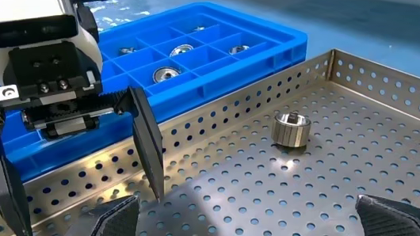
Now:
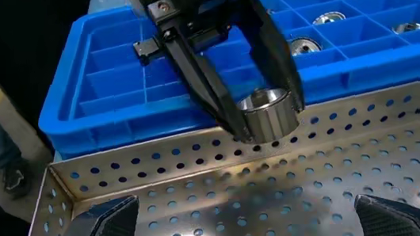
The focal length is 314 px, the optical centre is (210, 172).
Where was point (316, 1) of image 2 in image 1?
[168, 38]
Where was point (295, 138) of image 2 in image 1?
[178, 142]
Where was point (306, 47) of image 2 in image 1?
[168, 74]
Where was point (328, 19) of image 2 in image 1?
[180, 50]
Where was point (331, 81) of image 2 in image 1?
[191, 94]
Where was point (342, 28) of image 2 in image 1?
[192, 55]
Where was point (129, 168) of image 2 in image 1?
[42, 198]
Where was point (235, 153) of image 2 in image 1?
[133, 164]
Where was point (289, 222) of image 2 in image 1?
[188, 203]
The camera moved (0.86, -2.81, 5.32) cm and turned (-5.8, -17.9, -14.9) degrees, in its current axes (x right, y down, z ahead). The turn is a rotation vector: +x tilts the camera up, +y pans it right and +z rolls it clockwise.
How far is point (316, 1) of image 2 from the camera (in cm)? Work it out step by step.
Match in image 1: (168, 38)
Lens distortion: small
Without the rotation = (168, 38) rotated by (5.8, 17.9, 14.9) degrees = (310, 1)
Parallax in x = 310 − 316 = -6 px, too small to triangulate
Depth by eye ≈ 39.0 cm
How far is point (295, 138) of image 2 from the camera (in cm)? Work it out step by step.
Match in image 1: (178, 142)
Lens distortion: small
Without the rotation = (178, 142) rotated by (5.8, 17.9, 14.9) degrees = (290, 114)
Parallax in y = 114 − 138 = -24 px
Pixels from centre = 114 − 172 = -58 px
Depth = (focal length × move down − pixels from centre × move ahead) / parallax = (314 × (-2.81) − (-58) × 5.32) / (-24) = (-882.34 − (-308.56)) / (-24) = -573.78 / (-24) = 23.9 cm
